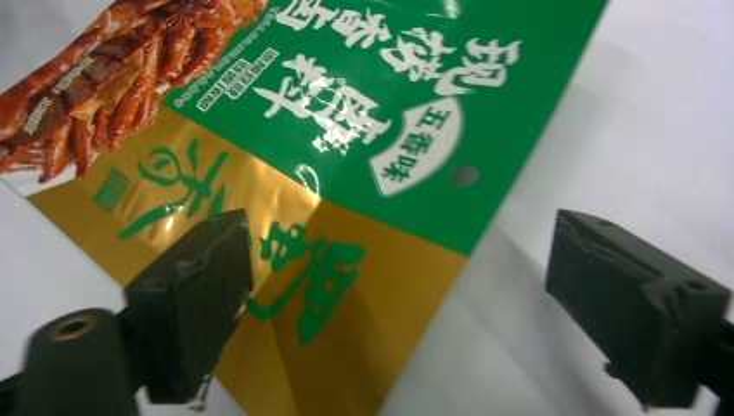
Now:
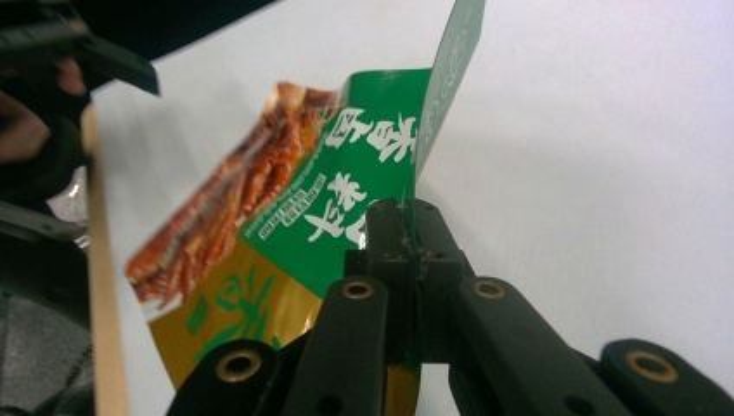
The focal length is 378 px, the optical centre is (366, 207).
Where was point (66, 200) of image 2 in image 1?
out of view
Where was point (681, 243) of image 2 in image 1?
[641, 52]
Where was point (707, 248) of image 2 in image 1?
[668, 54]
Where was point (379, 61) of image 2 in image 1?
out of view
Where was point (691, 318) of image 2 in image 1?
[656, 117]
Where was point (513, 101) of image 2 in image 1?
out of view
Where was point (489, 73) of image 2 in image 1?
out of view
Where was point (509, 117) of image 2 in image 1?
out of view
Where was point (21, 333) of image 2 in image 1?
out of view
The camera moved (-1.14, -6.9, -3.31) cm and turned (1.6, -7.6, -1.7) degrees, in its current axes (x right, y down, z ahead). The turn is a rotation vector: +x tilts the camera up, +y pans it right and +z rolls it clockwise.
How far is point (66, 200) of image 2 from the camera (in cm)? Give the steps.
In image 1: out of view, so can't triangulate
Depth by eye: about 26.7 cm
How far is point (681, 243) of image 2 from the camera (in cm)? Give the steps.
In image 1: (641, 52)
Lens distortion: small
Without the rotation = (641, 52) rotated by (-1.6, 7.6, 1.7) degrees = (728, 57)
Disparity in y = 57 - 243 = -186 px
Pixels from centre = 57 - 207 = -150 px
Depth = (focal length * move down - pixels from centre * move ahead) / disparity = (378 * (-6.9) - (-150) * (-3.31)) / (-186) = (-2608.2 - 496.5) / (-186) = -3104.7 / (-186) = 16.7 cm
